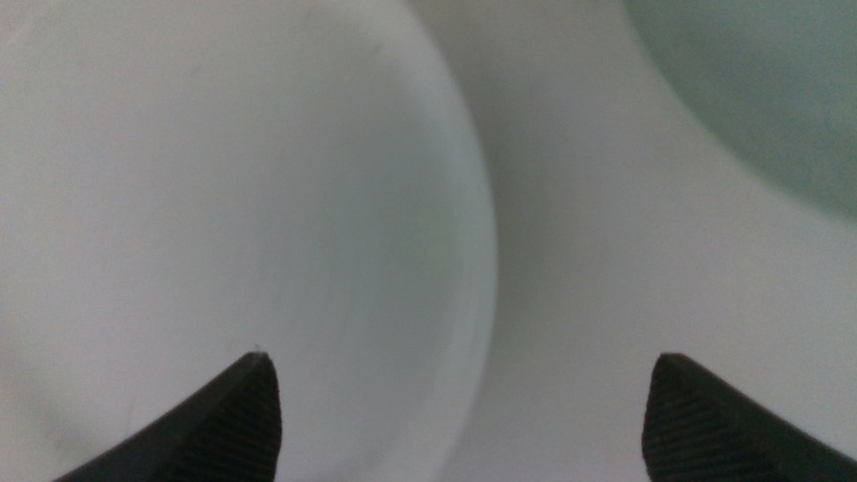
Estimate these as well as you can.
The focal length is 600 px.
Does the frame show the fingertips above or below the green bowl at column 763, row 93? In the frame, the fingertips are below the green bowl at column 763, row 93.
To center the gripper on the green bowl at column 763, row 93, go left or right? The answer is right.
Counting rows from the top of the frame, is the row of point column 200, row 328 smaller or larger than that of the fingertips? The row number is smaller for point column 200, row 328.
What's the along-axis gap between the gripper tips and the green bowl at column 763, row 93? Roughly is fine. 7 centimeters or so.
